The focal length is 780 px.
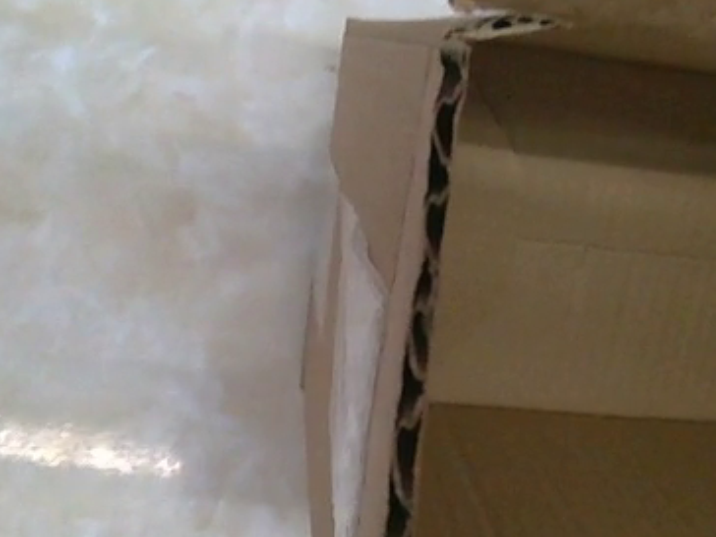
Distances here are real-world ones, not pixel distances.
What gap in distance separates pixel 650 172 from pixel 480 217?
57mm

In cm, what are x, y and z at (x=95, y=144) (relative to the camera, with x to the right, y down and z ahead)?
(-9.7, -4.6, 29.1)

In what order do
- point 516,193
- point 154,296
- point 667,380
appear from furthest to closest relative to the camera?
point 154,296 > point 667,380 > point 516,193

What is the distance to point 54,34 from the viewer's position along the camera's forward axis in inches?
11.57

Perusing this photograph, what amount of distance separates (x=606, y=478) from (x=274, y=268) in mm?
141

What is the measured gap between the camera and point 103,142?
29.2 centimetres

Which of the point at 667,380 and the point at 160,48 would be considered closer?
the point at 667,380

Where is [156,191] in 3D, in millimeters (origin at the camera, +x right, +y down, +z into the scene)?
(-75, -28, 292)

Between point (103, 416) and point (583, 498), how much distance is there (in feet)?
0.557

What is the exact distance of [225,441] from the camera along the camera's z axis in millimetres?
284

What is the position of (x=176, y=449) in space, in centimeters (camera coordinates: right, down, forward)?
(-6.7, 6.6, 28.2)

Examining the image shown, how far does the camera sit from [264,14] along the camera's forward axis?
0.306m

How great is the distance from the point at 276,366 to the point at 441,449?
0.282ft

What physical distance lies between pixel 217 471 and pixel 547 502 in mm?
128

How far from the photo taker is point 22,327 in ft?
0.918

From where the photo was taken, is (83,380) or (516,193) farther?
(83,380)

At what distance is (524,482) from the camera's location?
217 mm

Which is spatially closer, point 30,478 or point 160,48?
point 30,478

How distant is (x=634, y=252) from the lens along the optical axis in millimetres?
253

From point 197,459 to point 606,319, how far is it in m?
0.154

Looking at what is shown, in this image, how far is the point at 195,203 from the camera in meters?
0.293

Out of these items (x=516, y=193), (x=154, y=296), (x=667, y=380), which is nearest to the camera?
(x=516, y=193)

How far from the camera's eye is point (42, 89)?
29.1 cm
